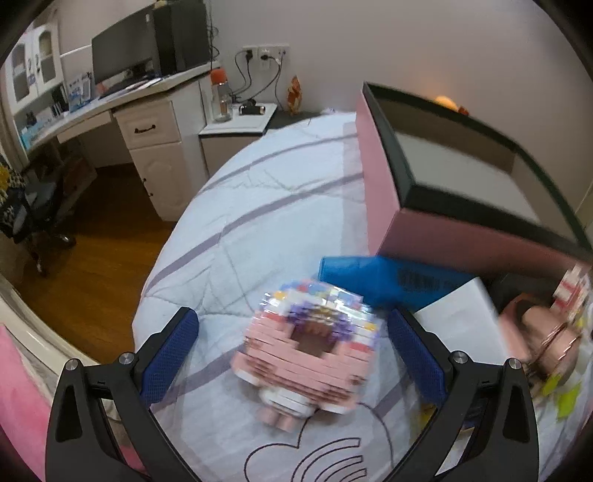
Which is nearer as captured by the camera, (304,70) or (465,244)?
(465,244)

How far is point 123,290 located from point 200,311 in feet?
3.59

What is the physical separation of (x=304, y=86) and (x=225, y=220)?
117.4 cm

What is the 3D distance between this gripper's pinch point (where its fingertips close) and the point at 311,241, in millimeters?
38

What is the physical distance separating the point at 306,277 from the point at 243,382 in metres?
0.06

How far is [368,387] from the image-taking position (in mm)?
82

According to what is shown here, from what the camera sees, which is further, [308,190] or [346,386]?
[308,190]

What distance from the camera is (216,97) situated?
820mm

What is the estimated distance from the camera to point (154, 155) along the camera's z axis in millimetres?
785

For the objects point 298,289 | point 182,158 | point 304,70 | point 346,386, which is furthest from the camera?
point 304,70

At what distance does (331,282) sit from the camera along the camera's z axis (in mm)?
104

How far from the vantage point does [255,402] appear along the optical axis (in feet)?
0.26

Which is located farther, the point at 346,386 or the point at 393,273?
the point at 393,273

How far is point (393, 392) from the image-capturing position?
3.13 inches

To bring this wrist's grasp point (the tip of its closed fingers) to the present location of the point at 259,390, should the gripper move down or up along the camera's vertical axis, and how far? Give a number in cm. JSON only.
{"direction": "down", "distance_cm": 2.7}

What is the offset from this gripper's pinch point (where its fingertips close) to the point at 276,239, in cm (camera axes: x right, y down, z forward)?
(-0.8, -3.8, 0.3)

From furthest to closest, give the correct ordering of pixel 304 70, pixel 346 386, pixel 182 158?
pixel 304 70, pixel 182 158, pixel 346 386

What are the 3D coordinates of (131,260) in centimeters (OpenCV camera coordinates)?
(-82.6, 8.4, 97.1)

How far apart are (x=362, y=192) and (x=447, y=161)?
0.15 meters

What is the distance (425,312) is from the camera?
0.09 metres

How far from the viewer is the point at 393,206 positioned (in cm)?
9.8

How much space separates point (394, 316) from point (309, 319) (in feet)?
0.15

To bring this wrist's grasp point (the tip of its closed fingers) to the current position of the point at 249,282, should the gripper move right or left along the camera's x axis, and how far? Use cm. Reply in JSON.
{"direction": "left", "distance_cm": 2.1}

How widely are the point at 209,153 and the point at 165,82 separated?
1.408 feet

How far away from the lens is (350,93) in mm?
988

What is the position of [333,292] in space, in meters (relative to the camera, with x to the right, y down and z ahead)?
(0.017, 0.019, 0.088)

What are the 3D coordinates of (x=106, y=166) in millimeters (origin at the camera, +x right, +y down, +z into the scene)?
(-1660, -696, 1464)
